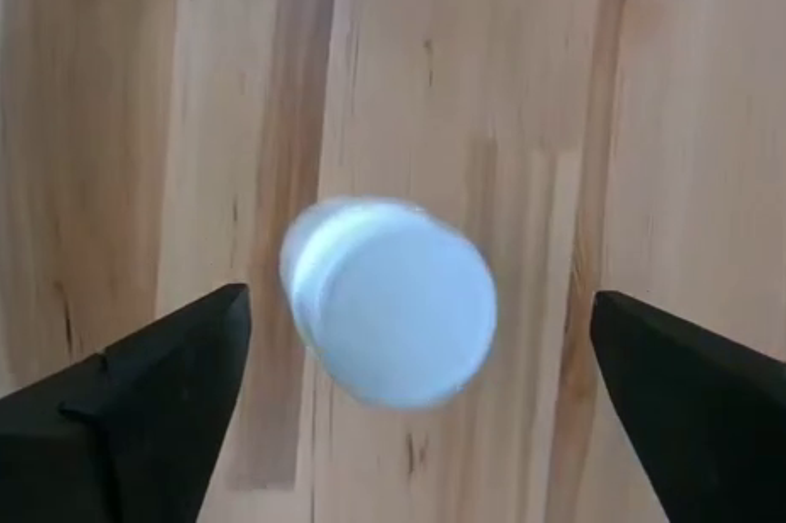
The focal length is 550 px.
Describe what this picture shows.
A white object with a round top stands on a striped wooden surface, between two dark gripper fingers.
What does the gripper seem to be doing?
It seems to be moving in to pick up a white object from a wooden surface.
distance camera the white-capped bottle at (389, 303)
About 10.6 centimeters
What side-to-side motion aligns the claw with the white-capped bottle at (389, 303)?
Left: 0.8 centimeters
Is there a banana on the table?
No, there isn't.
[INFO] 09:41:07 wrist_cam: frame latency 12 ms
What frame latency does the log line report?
12 ms
